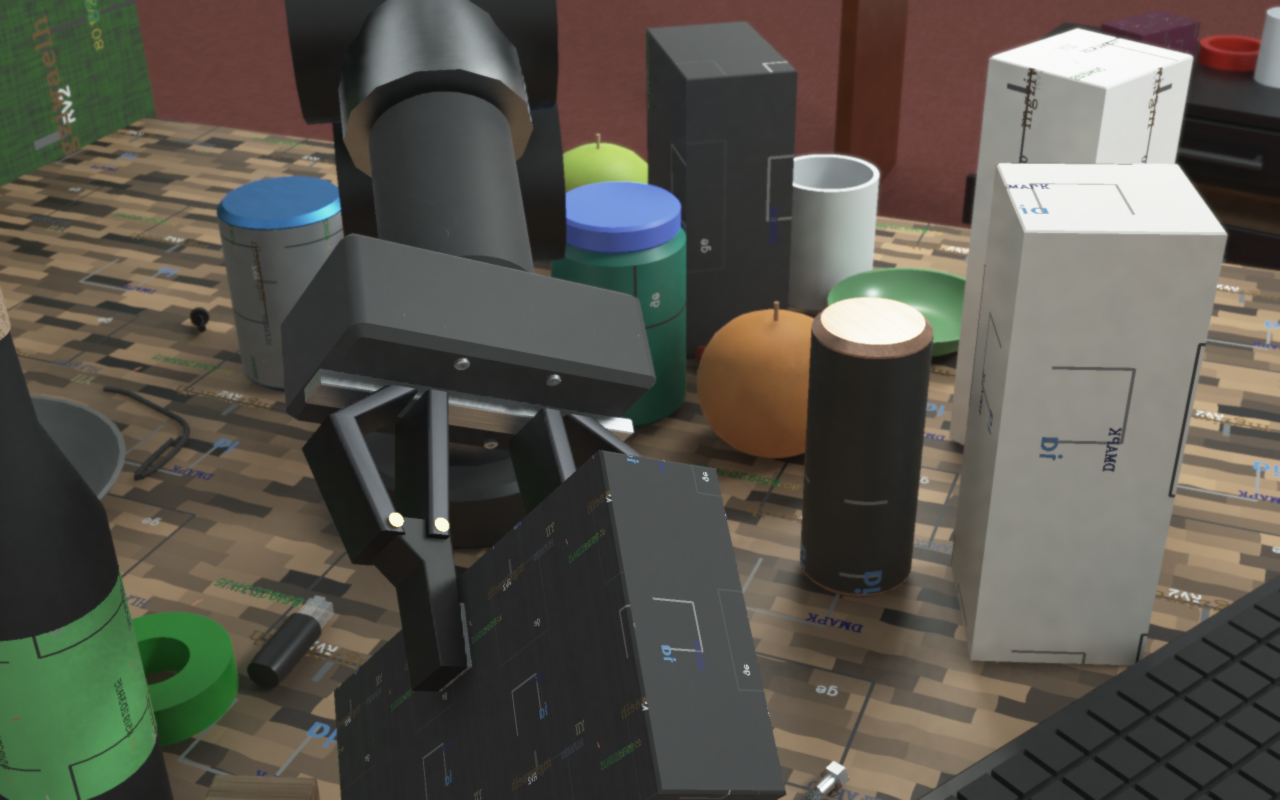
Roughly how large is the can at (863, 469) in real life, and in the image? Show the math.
Actual span ≈ 13.9 cm
Opposite edges: (855, 596), (874, 298)
Span in the image = √((874 − 855)² + (596 − 298)²) = 299 px
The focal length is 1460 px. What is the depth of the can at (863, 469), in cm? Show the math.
Depth = focal length × actual span ÷ span in the image = 1460 × 13.9 ÷ 299 = 67.9 cm
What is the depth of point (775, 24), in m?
4.129
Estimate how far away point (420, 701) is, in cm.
45.0
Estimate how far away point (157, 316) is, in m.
0.955
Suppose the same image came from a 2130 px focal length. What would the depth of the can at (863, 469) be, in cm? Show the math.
Depth = focal length × actual span ÷ span in the image = 2130 × 13.9 ÷ 299 = 99.0 cm
